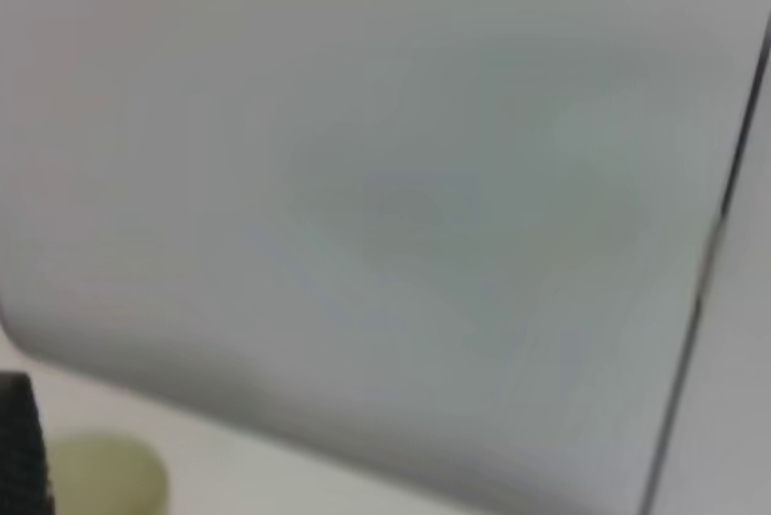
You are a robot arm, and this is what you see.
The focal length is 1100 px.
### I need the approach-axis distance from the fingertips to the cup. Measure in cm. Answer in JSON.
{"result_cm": 29.1}

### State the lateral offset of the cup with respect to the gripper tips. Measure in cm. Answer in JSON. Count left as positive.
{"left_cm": 15.9}

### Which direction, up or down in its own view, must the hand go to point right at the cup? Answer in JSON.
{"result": "down"}

